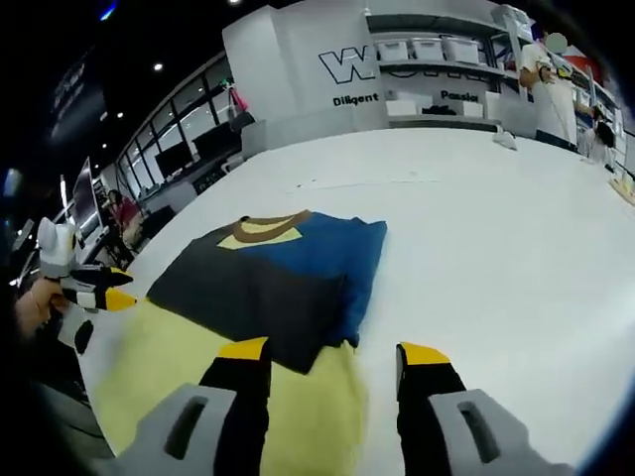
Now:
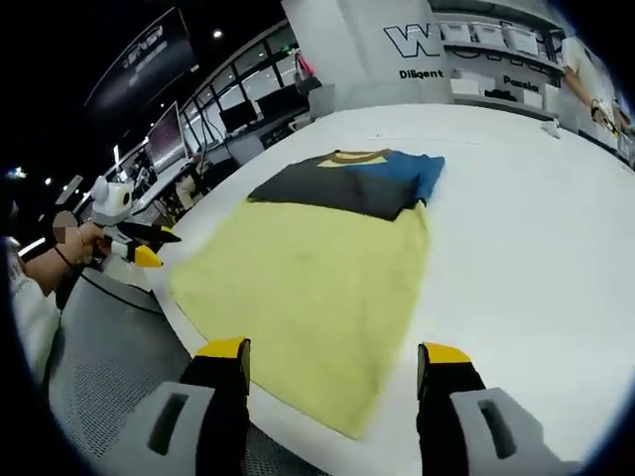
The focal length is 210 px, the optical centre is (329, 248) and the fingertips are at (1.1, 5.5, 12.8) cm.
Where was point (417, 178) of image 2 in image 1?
[343, 278]
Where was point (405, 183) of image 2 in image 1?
[322, 287]
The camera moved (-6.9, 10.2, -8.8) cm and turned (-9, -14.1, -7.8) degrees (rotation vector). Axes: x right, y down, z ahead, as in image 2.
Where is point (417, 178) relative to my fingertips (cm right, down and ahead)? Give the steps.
Same point in image 1: (343, 278)
Lens distortion: too large to triangulate
Depth by eye ~ 27.1 cm
Right of the camera ~ 12.6 cm
Down from the camera ~ -10.1 cm
From the fingertips = (right, down, depth) - fingertips = (12.6, -10.1, 27.1) - (1.1, 5.5, 12.8) = (11.5, -15.6, 14.3) cm
Between the fingers? no
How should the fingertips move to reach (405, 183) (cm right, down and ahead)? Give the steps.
Same point in image 1: (322, 287)
Lens distortion: too large to triangulate
Depth by eye ~ 27.4 cm
Right of the camera ~ 10.7 cm
Down from the camera ~ -9.2 cm
From the fingertips = (right, down, depth) - fingertips = (10.7, -9.2, 27.4) - (1.1, 5.5, 12.8) = (9.6, -14.7, 14.6) cm
Between the fingers? no
